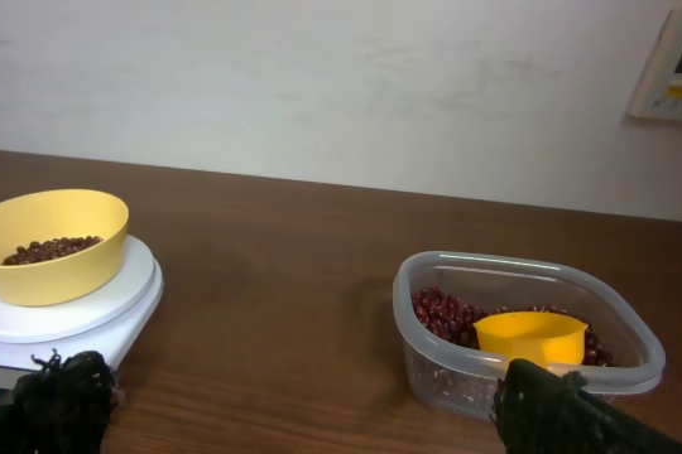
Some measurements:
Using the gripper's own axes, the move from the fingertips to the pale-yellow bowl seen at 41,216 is 9.5 inches left, 2.8 inches down and 10.3 inches forward.
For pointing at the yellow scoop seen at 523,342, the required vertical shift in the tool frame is down.
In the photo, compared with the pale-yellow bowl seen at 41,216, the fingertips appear lower.
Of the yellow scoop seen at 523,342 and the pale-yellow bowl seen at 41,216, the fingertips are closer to the yellow scoop.
